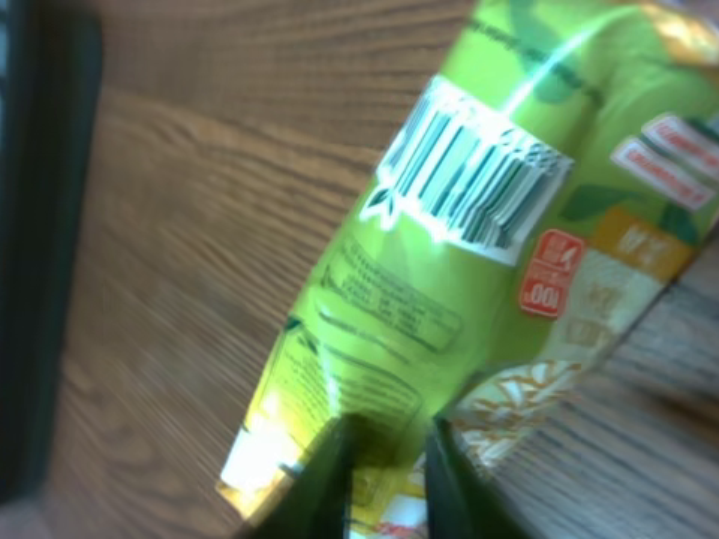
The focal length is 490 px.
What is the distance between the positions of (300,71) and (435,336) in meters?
0.135

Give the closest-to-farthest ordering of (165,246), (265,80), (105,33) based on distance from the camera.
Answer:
(265,80) → (165,246) → (105,33)

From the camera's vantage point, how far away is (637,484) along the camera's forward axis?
0.108 metres

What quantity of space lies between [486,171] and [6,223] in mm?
279

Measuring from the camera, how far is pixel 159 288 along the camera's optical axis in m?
0.239

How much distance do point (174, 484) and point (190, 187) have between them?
5.37 inches

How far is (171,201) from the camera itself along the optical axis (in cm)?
23.4

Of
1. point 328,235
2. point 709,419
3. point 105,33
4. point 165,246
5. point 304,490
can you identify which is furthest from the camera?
point 105,33

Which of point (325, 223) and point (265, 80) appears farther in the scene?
point (265, 80)

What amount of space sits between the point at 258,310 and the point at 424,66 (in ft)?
0.354

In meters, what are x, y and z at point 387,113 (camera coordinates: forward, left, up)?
(0.155, -0.009, 0.050)

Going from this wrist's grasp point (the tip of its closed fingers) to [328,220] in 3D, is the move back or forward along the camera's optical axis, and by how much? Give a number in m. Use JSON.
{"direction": "forward", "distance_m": 0.075}

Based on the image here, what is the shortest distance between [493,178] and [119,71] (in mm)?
266

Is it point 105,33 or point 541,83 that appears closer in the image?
point 541,83

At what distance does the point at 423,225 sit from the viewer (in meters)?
0.078

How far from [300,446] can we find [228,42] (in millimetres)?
179

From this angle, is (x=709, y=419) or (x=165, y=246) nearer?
(x=709, y=419)

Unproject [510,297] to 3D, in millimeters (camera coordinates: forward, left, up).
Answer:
(81, -26, -5)

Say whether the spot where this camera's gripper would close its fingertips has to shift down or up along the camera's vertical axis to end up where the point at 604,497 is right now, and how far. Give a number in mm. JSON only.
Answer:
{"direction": "down", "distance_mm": 20}

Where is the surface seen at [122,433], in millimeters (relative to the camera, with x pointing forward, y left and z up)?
(259, 123, -86)

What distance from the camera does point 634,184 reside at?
78 mm

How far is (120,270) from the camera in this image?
263 millimetres

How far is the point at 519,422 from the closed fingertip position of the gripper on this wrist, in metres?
0.029

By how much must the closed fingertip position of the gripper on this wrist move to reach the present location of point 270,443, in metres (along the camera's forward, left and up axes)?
(0.004, 0.023, -0.001)

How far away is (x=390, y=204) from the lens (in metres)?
0.081

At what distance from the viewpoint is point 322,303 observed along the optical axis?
8.9cm

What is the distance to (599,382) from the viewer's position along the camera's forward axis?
0.113m
